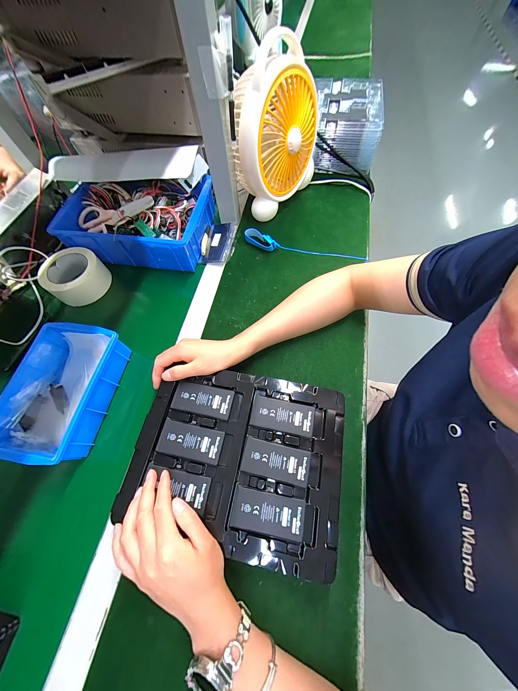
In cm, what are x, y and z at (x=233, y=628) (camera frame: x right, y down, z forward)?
(-2.6, 29.0, 23.7)

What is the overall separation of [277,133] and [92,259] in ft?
1.393

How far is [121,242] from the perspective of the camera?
44.7cm

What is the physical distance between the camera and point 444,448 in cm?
23.3

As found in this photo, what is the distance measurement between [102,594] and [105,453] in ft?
0.601

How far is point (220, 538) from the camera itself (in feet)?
0.897

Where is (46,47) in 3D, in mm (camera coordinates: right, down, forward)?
(-366, -513, 399)

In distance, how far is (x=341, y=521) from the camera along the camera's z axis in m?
0.309

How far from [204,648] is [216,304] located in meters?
0.449

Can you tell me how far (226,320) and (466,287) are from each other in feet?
1.136

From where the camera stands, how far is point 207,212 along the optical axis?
21.01 inches

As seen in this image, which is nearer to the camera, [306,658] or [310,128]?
[306,658]

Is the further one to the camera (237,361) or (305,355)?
(305,355)

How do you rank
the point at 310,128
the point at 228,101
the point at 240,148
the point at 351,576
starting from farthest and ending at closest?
the point at 310,128 → the point at 240,148 → the point at 228,101 → the point at 351,576

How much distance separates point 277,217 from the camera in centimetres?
55.2

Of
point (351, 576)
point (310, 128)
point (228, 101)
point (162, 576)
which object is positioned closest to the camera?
point (162, 576)

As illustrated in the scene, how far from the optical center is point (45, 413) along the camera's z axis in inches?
14.36

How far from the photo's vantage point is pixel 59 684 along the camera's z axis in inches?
10.14

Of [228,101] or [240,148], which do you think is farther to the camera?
[240,148]

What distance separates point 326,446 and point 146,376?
35.0 cm

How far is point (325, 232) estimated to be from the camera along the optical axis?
53.0 centimetres

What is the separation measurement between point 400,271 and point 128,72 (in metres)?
0.573

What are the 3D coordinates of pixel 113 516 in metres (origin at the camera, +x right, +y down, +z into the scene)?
(-0.179, 0.211, 0.286)
